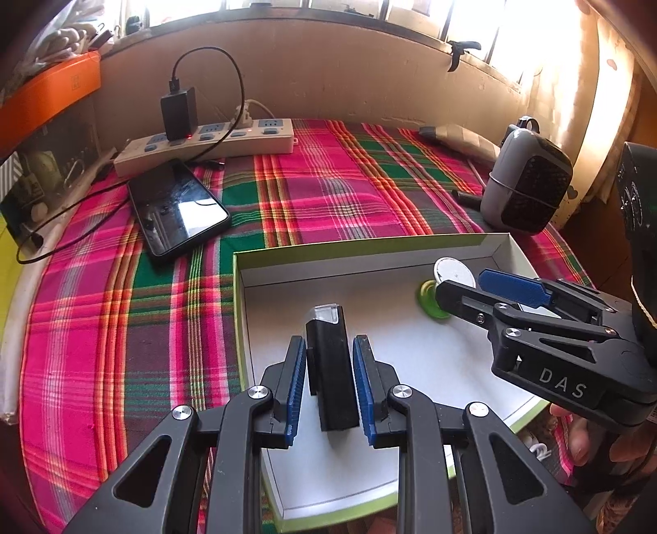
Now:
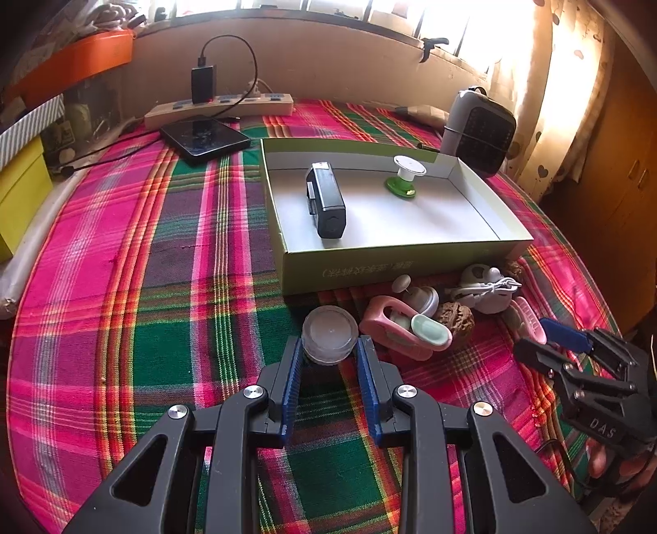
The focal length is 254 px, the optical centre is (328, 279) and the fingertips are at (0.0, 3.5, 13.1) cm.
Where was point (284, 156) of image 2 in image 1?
[271, 270]
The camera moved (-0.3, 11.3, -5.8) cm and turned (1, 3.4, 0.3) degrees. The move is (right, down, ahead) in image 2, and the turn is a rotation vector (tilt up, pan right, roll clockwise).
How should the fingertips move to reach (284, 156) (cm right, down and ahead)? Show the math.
Match in image 1: (271, 270)
Lens distortion: too large to triangulate
Depth ≈ 21.6 cm
Right of the camera ≈ -4.1 cm
Down from the camera ≈ -11.6 cm
Offset = (right, down, depth) - fingertips = (-4.1, -11.6, 21.6) - (0.0, 3.5, 13.1) = (-4.1, -15.1, 8.5) cm
If I closed now, would that point be between the fingertips? no
